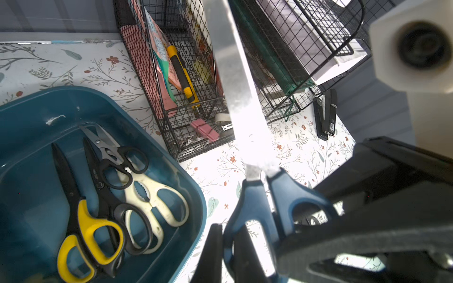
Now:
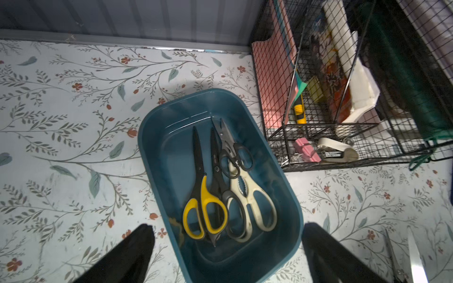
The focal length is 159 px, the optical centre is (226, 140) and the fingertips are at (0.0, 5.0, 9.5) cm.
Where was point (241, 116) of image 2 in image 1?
[113, 115]
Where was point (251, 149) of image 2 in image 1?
[141, 147]
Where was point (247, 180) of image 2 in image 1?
[145, 182]
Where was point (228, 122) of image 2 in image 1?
[106, 125]
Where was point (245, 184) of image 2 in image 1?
[145, 188]
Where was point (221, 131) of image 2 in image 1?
[97, 139]
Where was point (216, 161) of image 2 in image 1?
[98, 176]
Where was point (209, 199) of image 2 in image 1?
[94, 226]
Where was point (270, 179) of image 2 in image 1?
[173, 171]
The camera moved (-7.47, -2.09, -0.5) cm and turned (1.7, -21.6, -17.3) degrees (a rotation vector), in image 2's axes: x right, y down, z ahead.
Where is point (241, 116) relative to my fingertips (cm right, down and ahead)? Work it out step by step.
Same point in image 1: (113, 115)
Lens distortion: small
Without the rotation = (113, 115) rotated by (-1.7, 21.6, 17.3) degrees = (196, 104)
Disparity in x = 196 - 241 = -45 px
Pixels from centre = 196 - 226 = -30 px
Depth = (focal length · move right - pixels from centre · move ahead) / disparity = (159 · (-7.47) - (-30) · (-0.5)) / (-45) = (-1187.73 - 15) / (-45) = -1202.73 / (-45) = 26.7 cm
Right of the camera ≈ 2.5 cm
Down from the camera ≈ -3.8 cm
From the fingertips = (right, down, depth) - fingertips = (2.5, -3.8, 26.7) - (0.0, 5.0, 9.5) = (2.5, -8.8, 17.2) cm
Between the fingers? no
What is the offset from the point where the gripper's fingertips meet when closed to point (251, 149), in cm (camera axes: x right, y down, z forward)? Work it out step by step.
Same point in image 1: (141, 147)
Lens distortion: small
Without the rotation = (141, 147) rotated by (-1.7, 21.6, 17.3) degrees = (208, 136)
Disparity in x = 208 - 251 = -43 px
Pixels from centre = 208 - 226 = -18 px
Depth = (focal length · move right - pixels from centre · move ahead) / disparity = (159 · (-7.47) - (-18) · (-0.5)) / (-43) = (-1187.73 - 9) / (-43) = -1196.73 / (-43) = 27.8 cm
Right of the camera ≈ 4.4 cm
Down from the camera ≈ 1.4 cm
From the fingertips = (right, down, depth) - fingertips = (4.4, 1.4, 27.8) - (0.0, 5.0, 9.5) = (4.4, -3.6, 18.3) cm
Between the fingers? no
